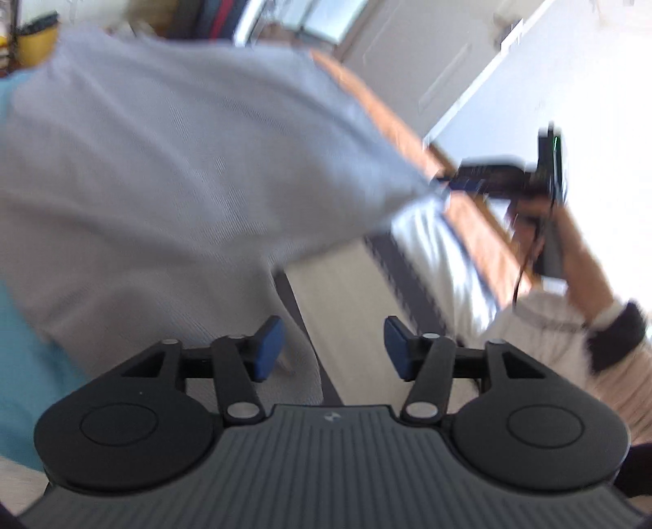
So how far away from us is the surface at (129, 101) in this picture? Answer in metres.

0.289 m

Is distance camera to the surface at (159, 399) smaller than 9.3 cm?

yep

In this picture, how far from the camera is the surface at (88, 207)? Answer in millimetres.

205 mm

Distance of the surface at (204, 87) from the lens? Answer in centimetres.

37.7 cm

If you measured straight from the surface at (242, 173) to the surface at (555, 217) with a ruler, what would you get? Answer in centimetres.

35.2 cm

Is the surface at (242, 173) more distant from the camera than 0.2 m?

yep

